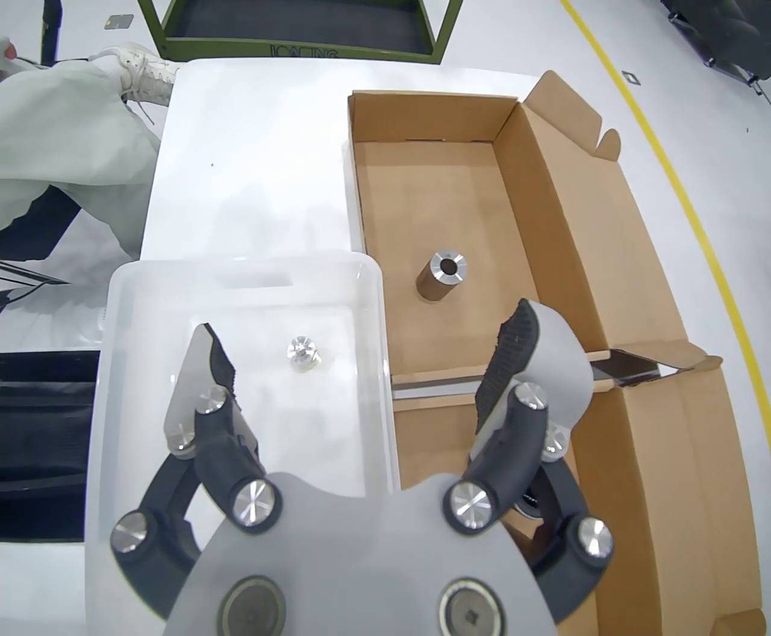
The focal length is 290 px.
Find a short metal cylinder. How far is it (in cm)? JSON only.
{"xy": [443, 272], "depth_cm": 29.5}
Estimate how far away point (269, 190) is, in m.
0.345
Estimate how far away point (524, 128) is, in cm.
33.9
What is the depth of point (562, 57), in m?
1.550
